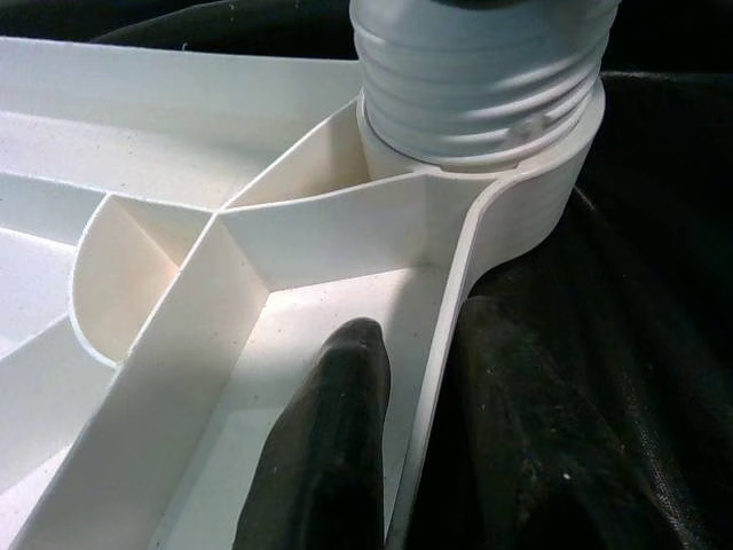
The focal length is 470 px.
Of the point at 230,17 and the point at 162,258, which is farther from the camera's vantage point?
the point at 230,17

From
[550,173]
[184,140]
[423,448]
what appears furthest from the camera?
[184,140]

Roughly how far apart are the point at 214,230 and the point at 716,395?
12.8 cm

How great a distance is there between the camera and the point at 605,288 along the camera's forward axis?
126 millimetres

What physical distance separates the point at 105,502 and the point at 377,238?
0.278ft

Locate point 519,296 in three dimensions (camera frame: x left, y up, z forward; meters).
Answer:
(-0.041, -0.006, 0.129)

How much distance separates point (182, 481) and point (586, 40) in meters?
0.130

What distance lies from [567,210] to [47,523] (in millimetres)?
145

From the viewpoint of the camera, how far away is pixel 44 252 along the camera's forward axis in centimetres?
17.0

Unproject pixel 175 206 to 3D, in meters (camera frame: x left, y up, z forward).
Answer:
(0.053, 0.019, 0.127)

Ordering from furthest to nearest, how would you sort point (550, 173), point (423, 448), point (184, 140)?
point (184, 140) → point (550, 173) → point (423, 448)

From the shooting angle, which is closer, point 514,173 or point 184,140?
point 514,173

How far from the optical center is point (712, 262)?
0.415ft

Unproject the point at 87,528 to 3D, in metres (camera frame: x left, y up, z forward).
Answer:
(0.056, -0.050, 0.091)

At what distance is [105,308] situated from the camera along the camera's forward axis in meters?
0.120

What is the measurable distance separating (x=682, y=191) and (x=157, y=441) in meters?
0.158

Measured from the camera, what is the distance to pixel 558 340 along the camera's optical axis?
12.0 centimetres

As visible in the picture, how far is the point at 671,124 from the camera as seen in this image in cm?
15.1

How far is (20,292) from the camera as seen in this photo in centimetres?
16.3

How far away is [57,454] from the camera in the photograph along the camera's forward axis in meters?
0.124

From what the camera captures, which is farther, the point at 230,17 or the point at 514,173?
the point at 230,17

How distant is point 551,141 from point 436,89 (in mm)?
28

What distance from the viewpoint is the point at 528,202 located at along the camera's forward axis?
107mm
